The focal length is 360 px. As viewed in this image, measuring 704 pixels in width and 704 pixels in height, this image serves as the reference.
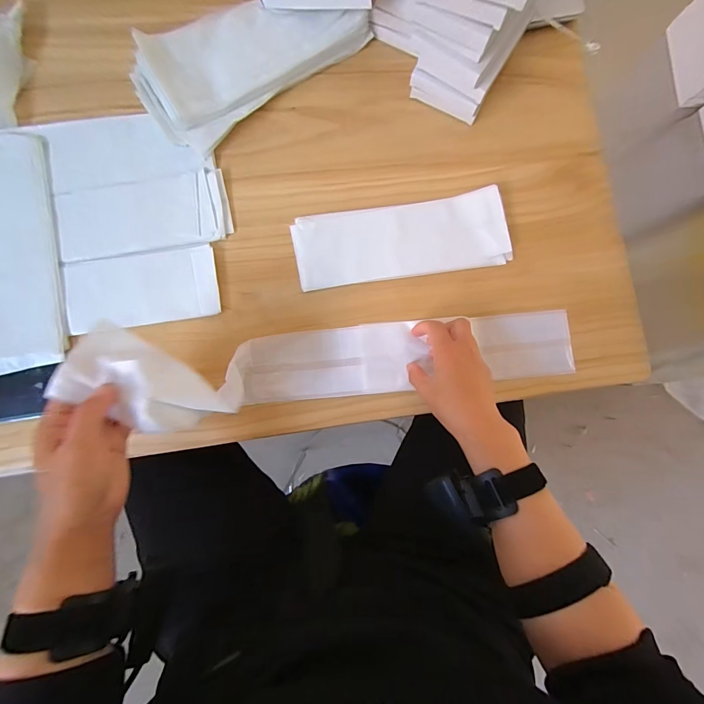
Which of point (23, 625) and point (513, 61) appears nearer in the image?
point (23, 625)

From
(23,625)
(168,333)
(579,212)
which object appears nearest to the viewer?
(23,625)

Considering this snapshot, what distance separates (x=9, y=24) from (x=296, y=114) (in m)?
0.345

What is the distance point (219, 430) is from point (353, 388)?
0.512ft

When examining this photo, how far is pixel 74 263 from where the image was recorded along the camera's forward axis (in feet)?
1.367

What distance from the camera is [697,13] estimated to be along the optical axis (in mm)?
444

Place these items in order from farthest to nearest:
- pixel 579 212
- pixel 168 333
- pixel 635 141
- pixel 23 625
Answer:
pixel 635 141 > pixel 579 212 > pixel 168 333 > pixel 23 625

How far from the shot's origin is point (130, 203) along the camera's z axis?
1.374 feet

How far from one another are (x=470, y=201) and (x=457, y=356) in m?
0.200

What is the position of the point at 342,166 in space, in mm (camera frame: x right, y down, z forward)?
(-11, -239, 451)

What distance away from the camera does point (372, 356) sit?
405 mm

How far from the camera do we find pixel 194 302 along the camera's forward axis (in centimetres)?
41.3

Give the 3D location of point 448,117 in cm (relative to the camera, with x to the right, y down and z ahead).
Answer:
(12.4, -29.9, 43.6)

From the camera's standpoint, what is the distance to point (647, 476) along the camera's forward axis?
0.927 m

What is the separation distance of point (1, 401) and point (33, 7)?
0.462 m

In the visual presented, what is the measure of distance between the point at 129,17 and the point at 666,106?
774mm

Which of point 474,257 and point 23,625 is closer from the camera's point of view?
point 23,625

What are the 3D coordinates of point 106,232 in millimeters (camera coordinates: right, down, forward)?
(-279, -138, 416)

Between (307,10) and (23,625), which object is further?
(307,10)

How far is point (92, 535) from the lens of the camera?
0.906 ft

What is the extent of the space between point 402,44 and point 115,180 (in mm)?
386

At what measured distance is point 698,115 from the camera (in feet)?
1.605

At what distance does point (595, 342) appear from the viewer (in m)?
0.408
